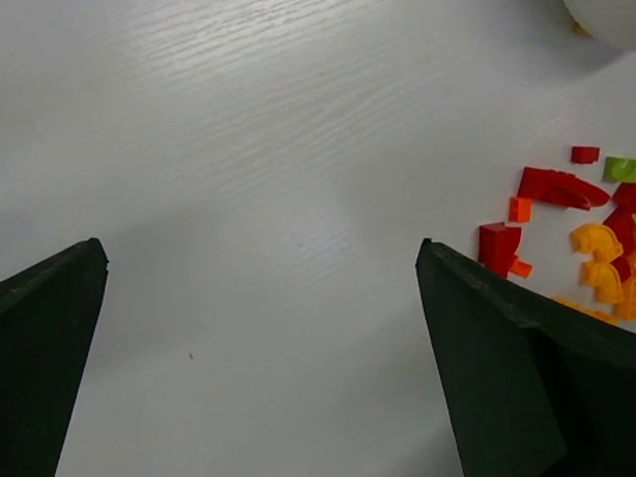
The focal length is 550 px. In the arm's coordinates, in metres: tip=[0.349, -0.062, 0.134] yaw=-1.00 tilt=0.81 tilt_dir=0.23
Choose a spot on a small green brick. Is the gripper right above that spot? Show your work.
Small green brick: pixel (621, 171)
Going straight down, the gripper lands at: (182, 194)
Error right in the picture ~ 0.295 m
Error up in the picture ~ -0.001 m
Picture right, in the arm's axes = (cos(yaw), sin(yaw)) = (cos(-1.00), sin(-1.00)) = (0.540, -0.841)
Picture up, in the arm's axes = (-sin(yaw), cos(yaw)) = (0.841, 0.540)
Move = error right * picture right + error up * picture up = 0.295 * (0.540, -0.841) + (-0.001) * (0.841, 0.540) = (0.158, -0.249) m
Goal = tip + move = (0.349, -0.062) + (0.158, -0.249) = (0.507, -0.311) m
Distance to move = sqrt(0.158**2 + (-0.249)**2) = 0.295 m
Lined up (within 0.02 m)? 0.295 >= 0.02, so no
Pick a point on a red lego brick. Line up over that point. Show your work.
Red lego brick: pixel (631, 196)
Going straight down, the gripper lands at: (182, 194)
Error right in the picture ~ 0.306 m
Error up in the picture ~ -0.018 m
Picture right, in the arm's axes = (cos(yaw), sin(yaw)) = (cos(-1.00), sin(-1.00)) = (0.540, -0.841)
Picture up, in the arm's axes = (-sin(yaw), cos(yaw)) = (0.841, 0.540)
Move = error right * picture right + error up * picture up = 0.306 * (0.540, -0.841) + (-0.018) * (0.841, 0.540) = (0.150, -0.267) m
Goal = tip + move = (0.349, -0.062) + (0.150, -0.267) = (0.499, -0.329) m
Distance to move = sqrt(0.150**2 + (-0.267)**2) = 0.306 m
Lined up before the move (within 0.02 m)? 0.306 >= 0.02, so no
